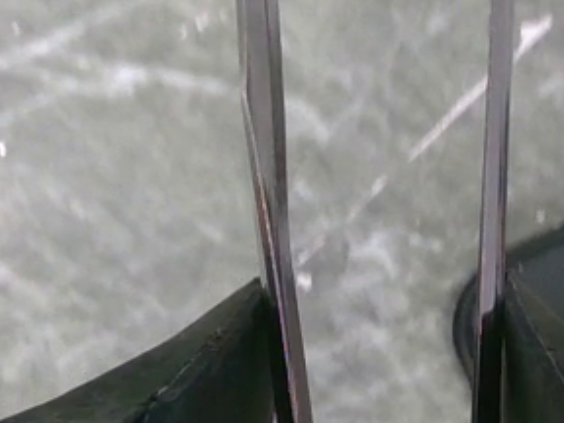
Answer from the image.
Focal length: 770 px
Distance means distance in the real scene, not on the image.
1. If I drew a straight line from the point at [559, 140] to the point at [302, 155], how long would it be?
0.128 m
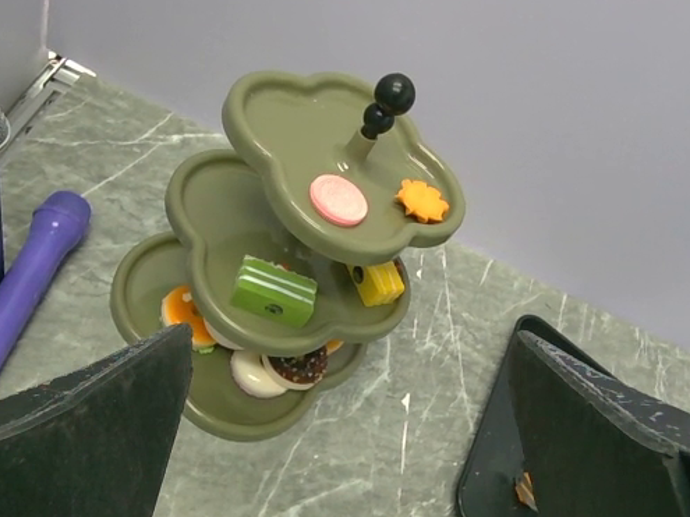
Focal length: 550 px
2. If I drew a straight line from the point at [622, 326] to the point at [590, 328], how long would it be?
0.085 m
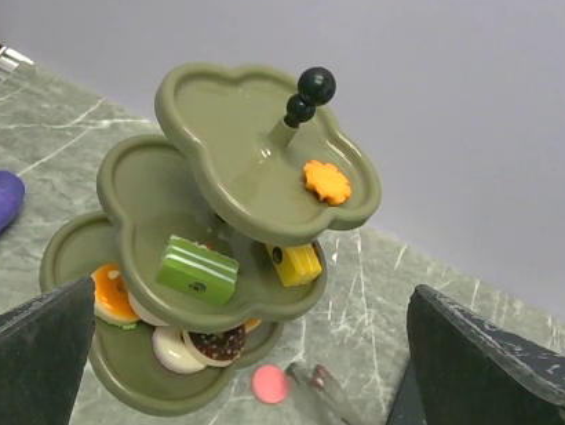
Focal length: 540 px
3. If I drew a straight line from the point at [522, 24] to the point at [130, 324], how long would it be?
0.544 m
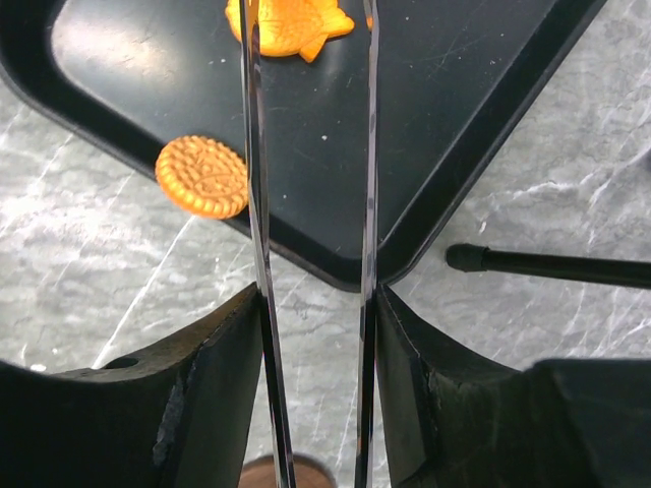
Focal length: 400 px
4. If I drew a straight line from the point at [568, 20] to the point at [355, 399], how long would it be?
0.274 m
